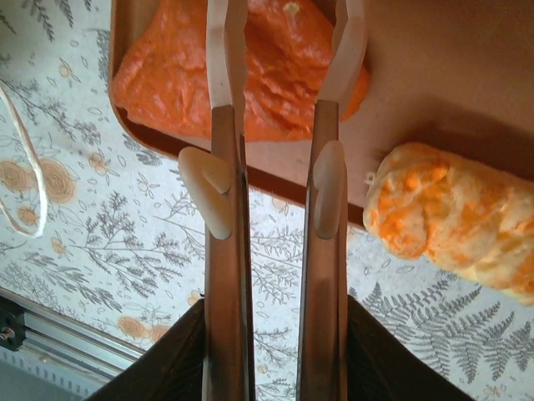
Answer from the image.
The jaws are nearer to one of the floral cloth at (115,263) and the golden striped pastry at (438,205), namely the golden striped pastry.
